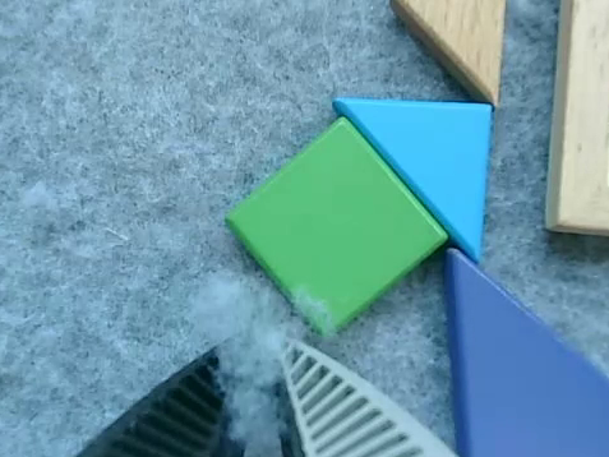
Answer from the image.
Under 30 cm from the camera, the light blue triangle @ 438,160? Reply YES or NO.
YES
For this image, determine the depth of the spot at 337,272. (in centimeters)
Its depth is about 12.0 cm.
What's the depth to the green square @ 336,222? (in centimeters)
I'd say 12.1 cm.
